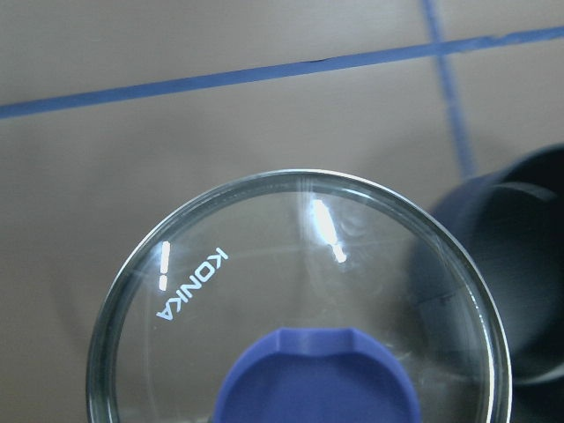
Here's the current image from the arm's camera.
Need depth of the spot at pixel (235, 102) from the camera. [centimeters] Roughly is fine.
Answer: Depth: 32 cm.
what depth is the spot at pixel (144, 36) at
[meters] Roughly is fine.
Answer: Somewhere near 0.31 m.
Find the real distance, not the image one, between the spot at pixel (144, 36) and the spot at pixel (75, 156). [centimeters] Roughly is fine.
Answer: About 11 cm apart.
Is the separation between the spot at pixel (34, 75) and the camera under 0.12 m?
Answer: No
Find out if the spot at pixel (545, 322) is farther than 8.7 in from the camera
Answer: Yes
